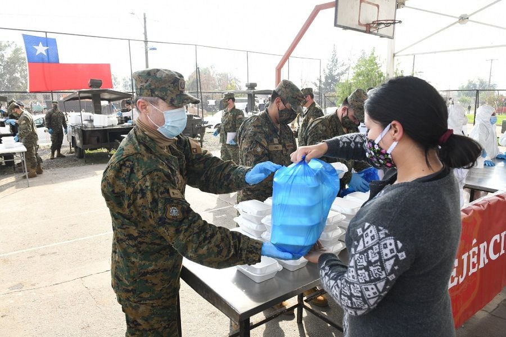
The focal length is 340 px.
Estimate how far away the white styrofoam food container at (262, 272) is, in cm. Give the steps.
Endpoints: (243, 274), (281, 266)
True size ≈ 20.3 cm
Size in the image = √((281 − 243)² + (274 − 266)²) = 39 px
Distance = focal length × true size / size in the image = 340 × 20.3 / 39 = 177.0 cm
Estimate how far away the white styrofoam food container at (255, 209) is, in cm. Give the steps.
Endpoints: (234, 206), (271, 209)
True size ≈ 22.2 cm
Size in the image = √((271 − 234)² + (209 − 206)²) = 37 px
Distance = focal length × true size / size in the image = 340 × 22.2 / 37 = 204.0 cm
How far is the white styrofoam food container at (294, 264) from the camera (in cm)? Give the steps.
Endpoints: (279, 263), (307, 260)
True size ≈ 15.5 cm
Size in the image = √((307 − 279)² + (263 − 260)²) = 28 px
Distance = focal length × true size / size in the image = 340 × 15.5 / 28 = 188.2 cm
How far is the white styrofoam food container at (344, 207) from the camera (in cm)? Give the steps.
Endpoints: (333, 202), (358, 210)
True size ≈ 16.5 cm
Size in the image = √((358 − 333)² + (210 − 202)²) = 26 px
Distance = focal length × true size / size in the image = 340 × 16.5 / 26 = 215.8 cm
